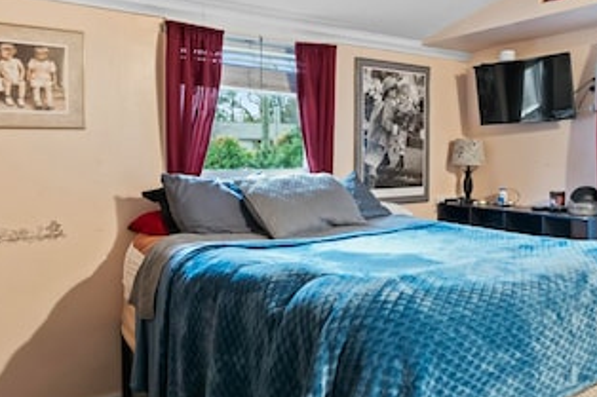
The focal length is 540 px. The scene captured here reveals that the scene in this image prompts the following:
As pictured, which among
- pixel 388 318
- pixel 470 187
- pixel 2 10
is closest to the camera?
pixel 388 318

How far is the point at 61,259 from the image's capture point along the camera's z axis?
2.92m

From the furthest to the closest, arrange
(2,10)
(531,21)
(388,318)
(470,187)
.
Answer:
(470,187) > (531,21) > (2,10) > (388,318)

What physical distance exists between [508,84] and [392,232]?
176 cm

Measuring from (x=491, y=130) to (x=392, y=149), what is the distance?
34.4 inches

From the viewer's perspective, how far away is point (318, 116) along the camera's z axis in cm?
352

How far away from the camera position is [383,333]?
52.9 inches

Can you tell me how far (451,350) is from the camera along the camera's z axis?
1383mm

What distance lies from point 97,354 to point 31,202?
0.85 meters

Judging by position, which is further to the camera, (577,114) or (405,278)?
(577,114)

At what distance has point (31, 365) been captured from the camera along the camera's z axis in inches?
114

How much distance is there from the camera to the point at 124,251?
306 cm

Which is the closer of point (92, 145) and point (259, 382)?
point (259, 382)

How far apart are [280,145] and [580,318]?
224 centimetres

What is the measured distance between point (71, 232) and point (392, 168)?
6.93 ft

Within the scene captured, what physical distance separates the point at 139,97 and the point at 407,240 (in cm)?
163

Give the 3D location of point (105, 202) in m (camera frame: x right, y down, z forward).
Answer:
(-0.96, 0.00, 2.99)

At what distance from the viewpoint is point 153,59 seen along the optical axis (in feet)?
9.95

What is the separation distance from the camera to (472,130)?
14.0 ft

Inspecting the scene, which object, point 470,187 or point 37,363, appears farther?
point 470,187

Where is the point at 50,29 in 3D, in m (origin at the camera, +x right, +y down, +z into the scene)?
(-1.17, -0.83, 2.77)

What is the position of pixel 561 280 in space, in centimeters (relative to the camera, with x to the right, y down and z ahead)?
(87, 27, 169)

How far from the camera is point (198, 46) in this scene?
3.06 meters
